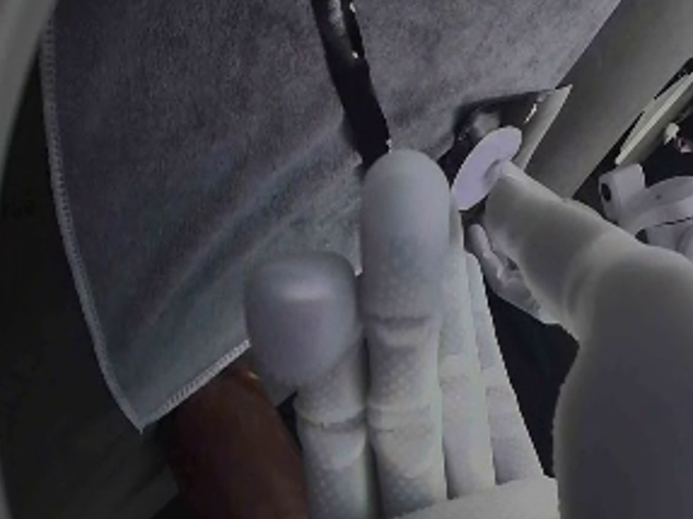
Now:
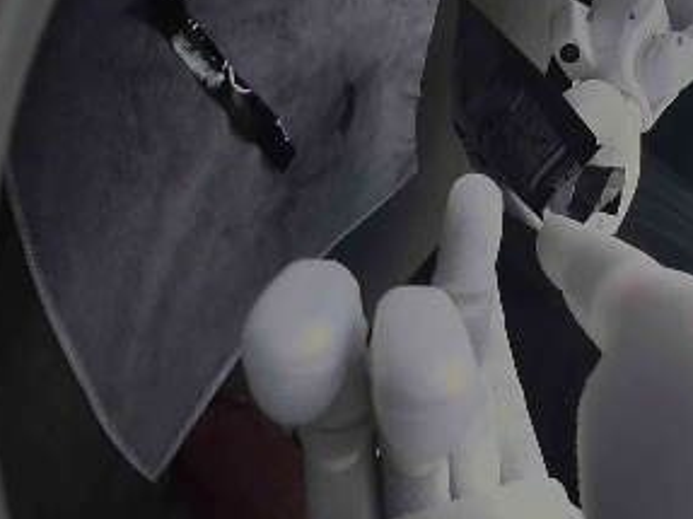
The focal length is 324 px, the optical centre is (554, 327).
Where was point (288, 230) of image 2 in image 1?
[353, 237]
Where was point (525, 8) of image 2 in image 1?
[615, 102]
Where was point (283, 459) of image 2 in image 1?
[290, 467]
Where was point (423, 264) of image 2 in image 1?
hidden
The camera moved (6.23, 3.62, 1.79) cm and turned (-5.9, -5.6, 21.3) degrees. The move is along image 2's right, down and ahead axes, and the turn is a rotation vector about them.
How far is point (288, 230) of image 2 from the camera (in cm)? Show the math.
Match in image 1: (353, 237)
Lens distortion: too large to triangulate
Depth by eye ≈ 18.1 cm
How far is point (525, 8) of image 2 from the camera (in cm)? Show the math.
Match in image 1: (615, 102)
Lens distortion: too large to triangulate
Depth by eye ≈ 38.3 cm
